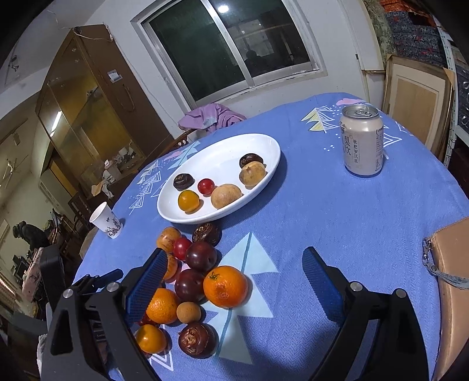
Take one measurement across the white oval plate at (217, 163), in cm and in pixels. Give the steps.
True span ≈ 24.3 cm
Edges: (159, 214), (279, 146)
Span in the image = √((279 - 159)² + (214 - 146)²) = 138 px
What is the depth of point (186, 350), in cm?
12.9
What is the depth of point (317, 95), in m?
0.466
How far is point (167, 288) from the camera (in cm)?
22.4
